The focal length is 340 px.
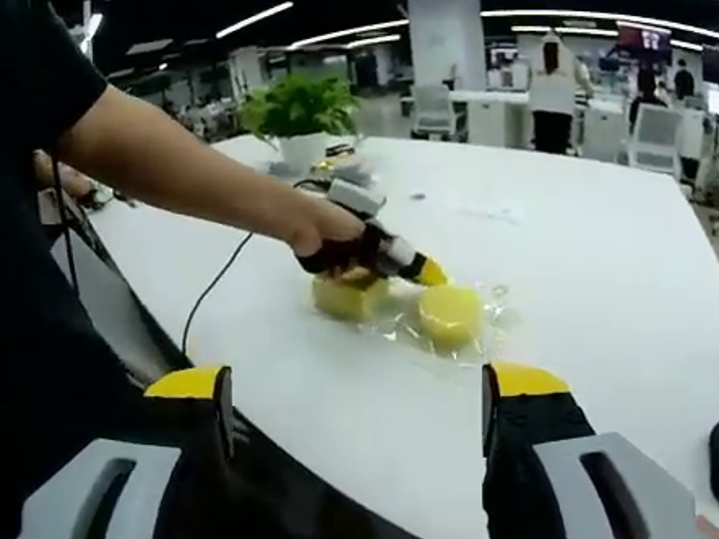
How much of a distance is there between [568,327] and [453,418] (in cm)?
19.3

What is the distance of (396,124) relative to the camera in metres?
5.105

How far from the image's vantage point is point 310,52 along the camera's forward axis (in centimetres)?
487.6

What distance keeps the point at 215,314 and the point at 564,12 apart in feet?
22.025

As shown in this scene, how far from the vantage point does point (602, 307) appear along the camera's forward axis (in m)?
0.379

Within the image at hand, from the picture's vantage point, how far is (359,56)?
5024 mm

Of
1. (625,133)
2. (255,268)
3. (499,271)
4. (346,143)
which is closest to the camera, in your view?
(499,271)

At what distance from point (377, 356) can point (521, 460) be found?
32.3 cm

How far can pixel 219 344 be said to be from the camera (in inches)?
16.41

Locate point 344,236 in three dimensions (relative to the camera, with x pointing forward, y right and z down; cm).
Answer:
(38.0, -1.6, -3.7)

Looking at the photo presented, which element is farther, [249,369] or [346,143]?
[346,143]

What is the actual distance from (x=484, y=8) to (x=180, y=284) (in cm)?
667.0

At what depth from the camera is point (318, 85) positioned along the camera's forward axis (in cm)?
90.1

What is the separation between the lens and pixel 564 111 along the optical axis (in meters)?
2.152

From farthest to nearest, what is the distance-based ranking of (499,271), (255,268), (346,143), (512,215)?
(346,143) → (512,215) → (255,268) → (499,271)

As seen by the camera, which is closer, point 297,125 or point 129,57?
point 297,125

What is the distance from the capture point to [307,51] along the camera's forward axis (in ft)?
15.851

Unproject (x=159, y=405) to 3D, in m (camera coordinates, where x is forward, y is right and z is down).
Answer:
(0.081, -0.056, 0.041)

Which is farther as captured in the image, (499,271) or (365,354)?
(499,271)

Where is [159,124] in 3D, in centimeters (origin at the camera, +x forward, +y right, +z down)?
(26.3, -19.0, -13.1)

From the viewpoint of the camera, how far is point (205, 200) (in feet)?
0.994

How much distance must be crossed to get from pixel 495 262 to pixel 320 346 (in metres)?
0.301

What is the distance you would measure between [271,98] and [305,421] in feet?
2.980
